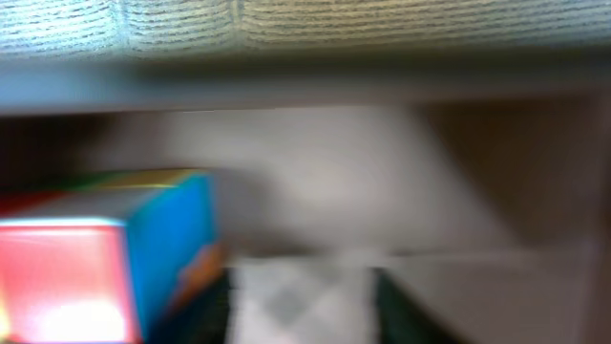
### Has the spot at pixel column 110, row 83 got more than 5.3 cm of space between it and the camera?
yes

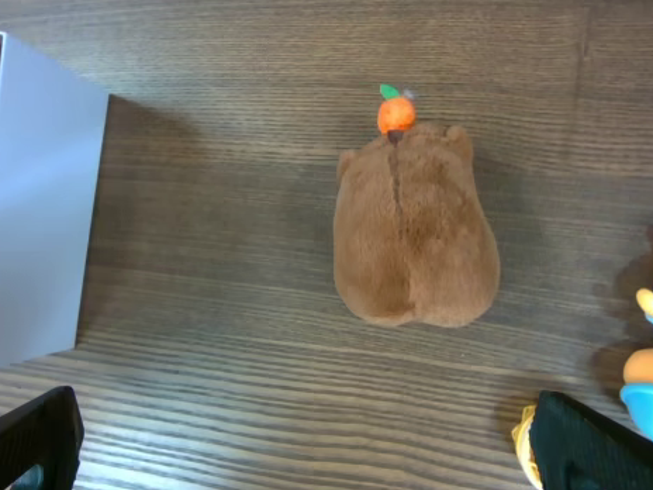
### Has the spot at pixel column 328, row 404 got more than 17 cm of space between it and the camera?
yes

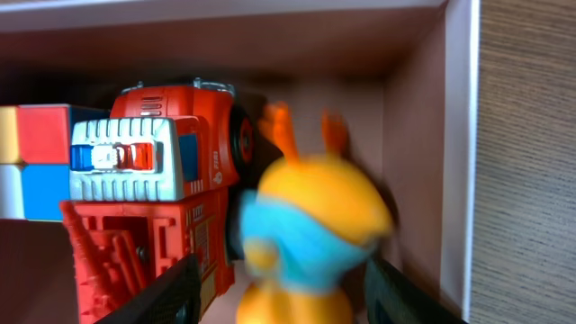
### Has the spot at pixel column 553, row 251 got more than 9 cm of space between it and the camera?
yes

